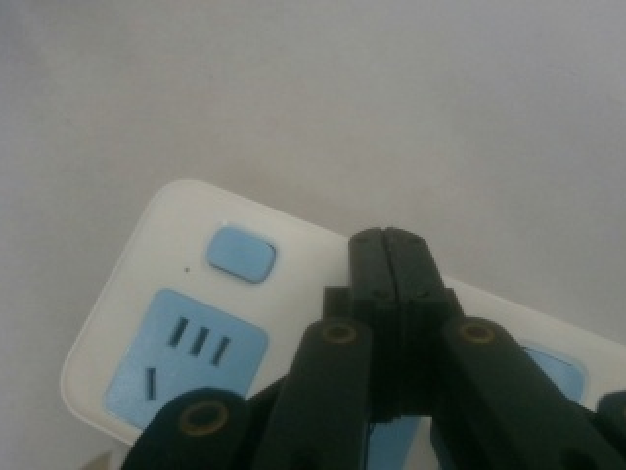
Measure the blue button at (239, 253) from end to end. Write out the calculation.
Actual span ≈ 1.9 cm
Opposite edges: (210, 241), (273, 267)
Span in pixels = √((273 − 210)² + (267 − 241)²) = 68 px
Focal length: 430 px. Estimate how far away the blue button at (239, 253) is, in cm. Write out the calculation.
Distance from the camera = focal length × actual span / span in pixels = 430 × 1.9 / 68 = 12.0 cm
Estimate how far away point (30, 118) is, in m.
0.163
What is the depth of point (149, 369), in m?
0.110
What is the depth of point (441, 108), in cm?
15.8
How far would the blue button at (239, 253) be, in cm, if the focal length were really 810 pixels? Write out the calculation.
Distance from the camera = focal length × actual span / span in pixels = 810 × 1.9 / 68 = 22.6 cm
